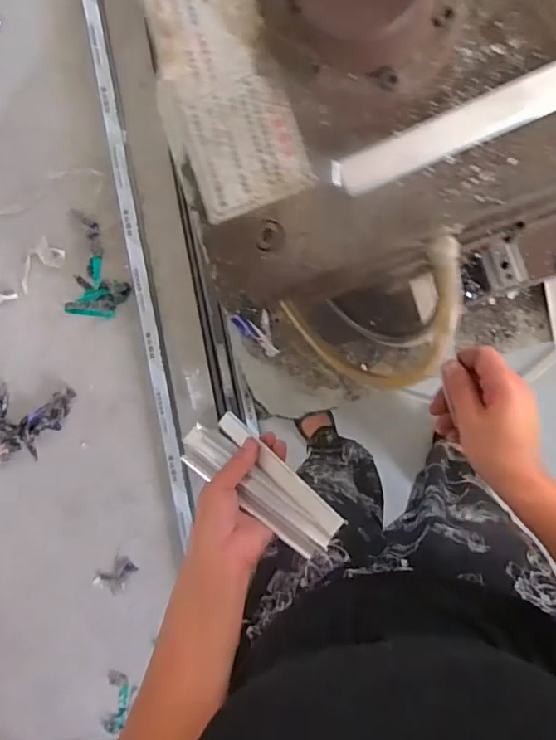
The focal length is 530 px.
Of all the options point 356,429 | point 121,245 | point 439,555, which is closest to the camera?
point 439,555

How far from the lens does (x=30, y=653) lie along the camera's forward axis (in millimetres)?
1742

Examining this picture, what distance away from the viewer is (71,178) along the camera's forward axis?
5.311 feet

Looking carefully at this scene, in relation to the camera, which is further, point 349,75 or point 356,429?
point 356,429

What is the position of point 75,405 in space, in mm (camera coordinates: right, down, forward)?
(-592, 99, 1615)

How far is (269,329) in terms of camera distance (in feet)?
1.846

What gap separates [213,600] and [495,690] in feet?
0.793

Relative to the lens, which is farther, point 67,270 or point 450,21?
point 67,270

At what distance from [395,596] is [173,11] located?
423 millimetres

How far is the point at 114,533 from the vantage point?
1.635 meters

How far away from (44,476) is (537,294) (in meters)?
1.559

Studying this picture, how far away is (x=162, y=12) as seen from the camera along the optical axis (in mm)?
287

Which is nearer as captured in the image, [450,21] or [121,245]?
[450,21]

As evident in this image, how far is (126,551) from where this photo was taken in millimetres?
1627

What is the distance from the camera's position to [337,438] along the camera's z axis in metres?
1.329

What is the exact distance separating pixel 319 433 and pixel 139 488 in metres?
0.601

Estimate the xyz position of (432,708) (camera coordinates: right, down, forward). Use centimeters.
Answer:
(8.2, 17.7, 28.6)

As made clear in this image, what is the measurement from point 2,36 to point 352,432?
1539mm

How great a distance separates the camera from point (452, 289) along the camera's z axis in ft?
0.892

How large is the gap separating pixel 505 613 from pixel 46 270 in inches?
61.08

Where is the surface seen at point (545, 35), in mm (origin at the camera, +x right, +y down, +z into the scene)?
(129, -162, 242)

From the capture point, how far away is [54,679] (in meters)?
1.703

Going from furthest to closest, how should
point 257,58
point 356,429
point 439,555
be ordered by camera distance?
point 356,429 > point 439,555 > point 257,58
